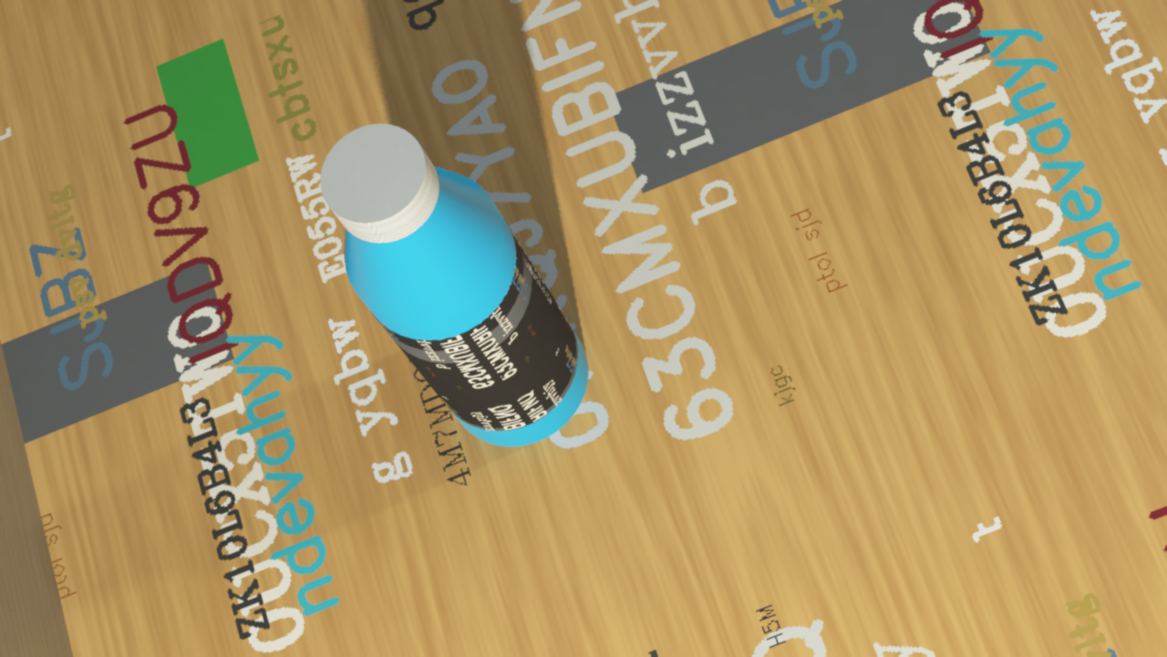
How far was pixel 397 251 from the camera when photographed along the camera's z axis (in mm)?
681

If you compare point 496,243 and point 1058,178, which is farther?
point 1058,178

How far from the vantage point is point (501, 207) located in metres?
0.832

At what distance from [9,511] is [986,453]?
0.315 metres

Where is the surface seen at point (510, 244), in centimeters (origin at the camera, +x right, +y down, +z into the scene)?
(-2.1, -2.4, 71.3)

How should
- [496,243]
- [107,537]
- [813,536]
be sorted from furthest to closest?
[107,537] → [813,536] → [496,243]

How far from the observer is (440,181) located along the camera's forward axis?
686 mm

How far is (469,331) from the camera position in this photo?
0.714 m

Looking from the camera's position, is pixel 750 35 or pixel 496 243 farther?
pixel 750 35

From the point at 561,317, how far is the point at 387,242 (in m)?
0.110

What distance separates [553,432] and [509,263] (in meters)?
0.099

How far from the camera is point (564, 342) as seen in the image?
771 mm

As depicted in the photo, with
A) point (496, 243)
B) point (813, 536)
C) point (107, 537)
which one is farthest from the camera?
point (107, 537)

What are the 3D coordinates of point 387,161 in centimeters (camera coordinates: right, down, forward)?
(-5.3, -4.6, 66.8)

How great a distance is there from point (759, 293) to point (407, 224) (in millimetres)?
167

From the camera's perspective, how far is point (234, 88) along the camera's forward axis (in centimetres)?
87.6

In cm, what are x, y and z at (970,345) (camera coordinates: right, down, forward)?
(12.2, 0.5, 77.3)

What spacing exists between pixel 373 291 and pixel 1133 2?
0.280 metres

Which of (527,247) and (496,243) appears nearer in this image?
(496,243)

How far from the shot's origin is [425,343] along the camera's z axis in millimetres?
718

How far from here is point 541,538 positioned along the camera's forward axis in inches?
30.80

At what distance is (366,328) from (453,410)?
0.205 ft

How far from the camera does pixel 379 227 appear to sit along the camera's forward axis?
2.183 feet
